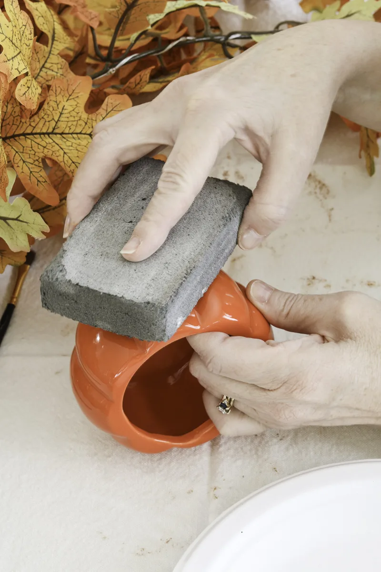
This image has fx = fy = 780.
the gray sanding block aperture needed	67 mm.
